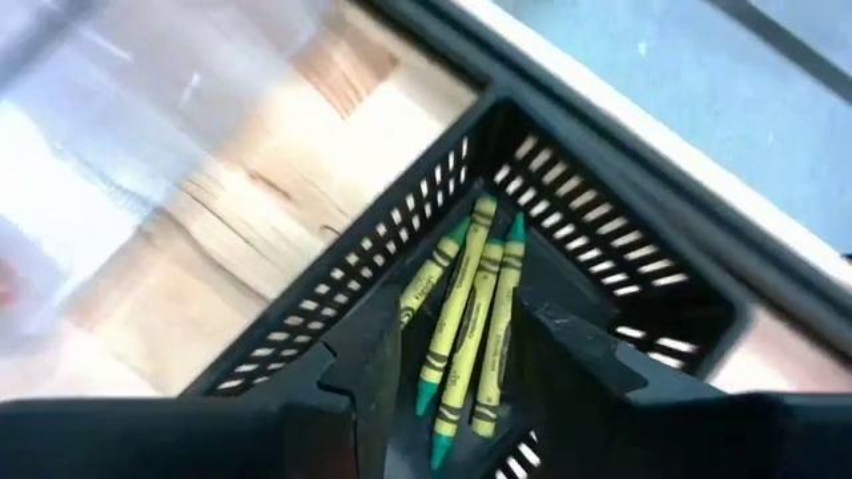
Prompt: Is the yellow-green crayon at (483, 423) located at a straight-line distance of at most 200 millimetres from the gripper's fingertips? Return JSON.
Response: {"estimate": true}

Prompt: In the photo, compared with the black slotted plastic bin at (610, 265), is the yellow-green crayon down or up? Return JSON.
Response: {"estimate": "down"}

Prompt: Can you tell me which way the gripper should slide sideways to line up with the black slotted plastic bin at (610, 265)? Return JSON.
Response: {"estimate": "right"}

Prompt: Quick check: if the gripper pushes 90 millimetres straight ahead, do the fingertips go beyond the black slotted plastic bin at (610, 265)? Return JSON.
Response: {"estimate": true}

